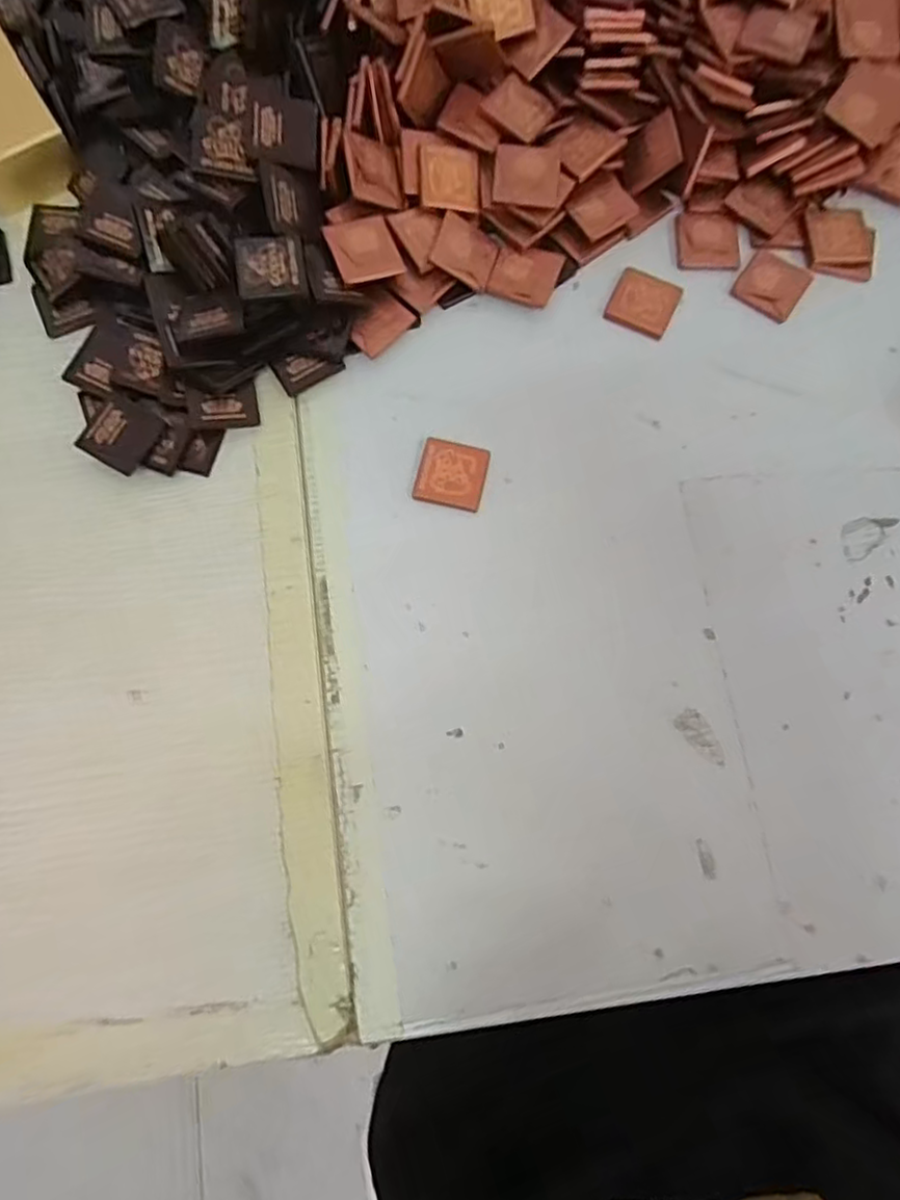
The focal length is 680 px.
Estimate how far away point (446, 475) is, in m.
0.341
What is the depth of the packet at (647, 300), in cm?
36.5
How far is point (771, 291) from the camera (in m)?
0.365
